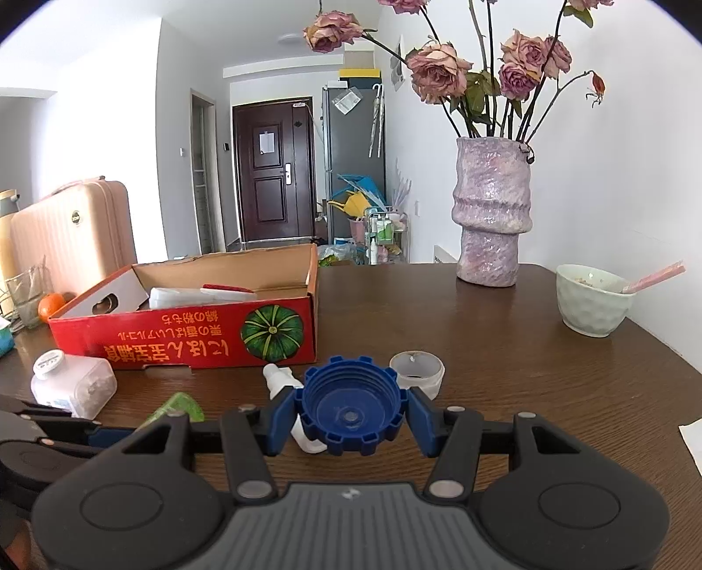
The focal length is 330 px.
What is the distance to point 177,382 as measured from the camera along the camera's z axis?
282 millimetres

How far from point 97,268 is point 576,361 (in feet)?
2.45

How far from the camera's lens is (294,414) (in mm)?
125

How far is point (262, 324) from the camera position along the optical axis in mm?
288

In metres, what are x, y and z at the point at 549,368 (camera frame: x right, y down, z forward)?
(0.200, 0.053, 0.285)

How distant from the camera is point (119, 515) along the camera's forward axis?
0.128 feet

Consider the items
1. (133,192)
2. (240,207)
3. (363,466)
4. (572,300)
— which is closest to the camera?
(363,466)

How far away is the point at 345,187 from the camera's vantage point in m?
2.72

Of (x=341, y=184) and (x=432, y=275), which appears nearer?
(x=432, y=275)

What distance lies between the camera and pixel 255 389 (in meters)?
0.28

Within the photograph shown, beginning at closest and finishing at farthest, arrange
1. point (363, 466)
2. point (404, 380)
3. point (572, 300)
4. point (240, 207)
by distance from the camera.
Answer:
point (363, 466) → point (404, 380) → point (572, 300) → point (240, 207)

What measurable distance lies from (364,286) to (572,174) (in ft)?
1.56

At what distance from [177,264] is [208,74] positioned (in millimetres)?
4068

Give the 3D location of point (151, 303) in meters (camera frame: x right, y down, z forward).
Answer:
(-0.153, -0.010, 0.215)

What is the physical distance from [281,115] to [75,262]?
14.785 ft

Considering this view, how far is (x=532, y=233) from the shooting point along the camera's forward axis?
0.67 meters

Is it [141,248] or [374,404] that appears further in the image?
[141,248]

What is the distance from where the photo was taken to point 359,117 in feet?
8.49

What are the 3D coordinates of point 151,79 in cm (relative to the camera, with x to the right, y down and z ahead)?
(-173.1, -204.8, 183.5)

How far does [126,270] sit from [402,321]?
0.45 metres

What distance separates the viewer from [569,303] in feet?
1.12

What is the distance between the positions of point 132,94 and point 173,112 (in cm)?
52.1

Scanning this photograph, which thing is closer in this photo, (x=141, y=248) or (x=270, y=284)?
(x=270, y=284)
